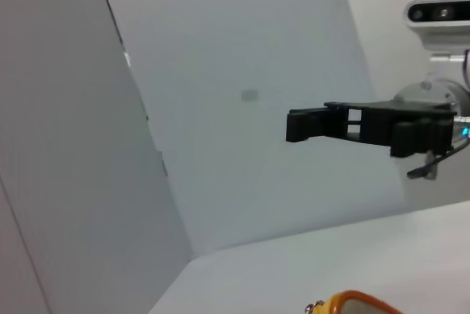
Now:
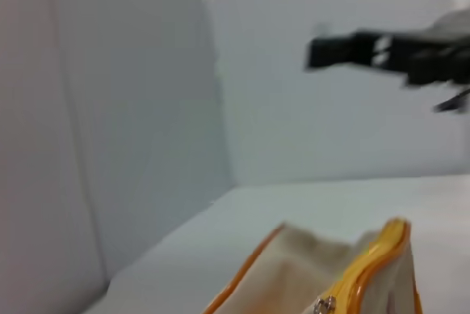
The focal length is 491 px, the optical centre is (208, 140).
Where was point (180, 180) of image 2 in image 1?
[138, 266]
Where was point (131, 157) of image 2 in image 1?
[85, 257]
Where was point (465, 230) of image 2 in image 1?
[424, 276]
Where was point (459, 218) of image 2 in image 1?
[416, 263]
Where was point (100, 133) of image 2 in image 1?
[50, 241]
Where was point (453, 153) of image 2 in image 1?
[394, 193]
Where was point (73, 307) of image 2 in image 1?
out of view
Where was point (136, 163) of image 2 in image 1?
[92, 261]
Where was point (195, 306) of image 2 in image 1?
out of view
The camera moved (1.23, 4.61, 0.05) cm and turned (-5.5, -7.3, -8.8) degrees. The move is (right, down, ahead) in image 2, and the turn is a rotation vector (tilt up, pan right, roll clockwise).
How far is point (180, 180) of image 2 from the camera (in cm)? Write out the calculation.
Match in image 1: (138, 266)
Lens distortion: small
Without the rotation = (138, 266) rotated by (5.5, 7.3, 8.8) degrees = (187, 209)
Shift in y = 209 - 180 = 29 px
Pixels from centre = 209 - 140 = 69 px
Depth = (focal length · move down - pixels from centre · move ahead) / shift = (491 · 4.61 - 69 · 0.05) / 29 = (2263.51 - 3.45) / 29 = 2260.06 / 29 = 77.9 cm
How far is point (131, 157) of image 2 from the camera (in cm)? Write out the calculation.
Match in image 1: (85, 257)
Lens distortion: small
Without the rotation = (85, 257) rotated by (5.5, 7.3, 8.8) degrees = (139, 191)
Shift in y = 191 - 157 = 34 px
Pixels from centre = 191 - 140 = 51 px
Depth = (focal length · move down - pixels from centre · move ahead) / shift = (491 · 4.61 - 51 · 0.05) / 34 = (2263.51 - 2.55) / 34 = 2260.96 / 34 = 66.5 cm
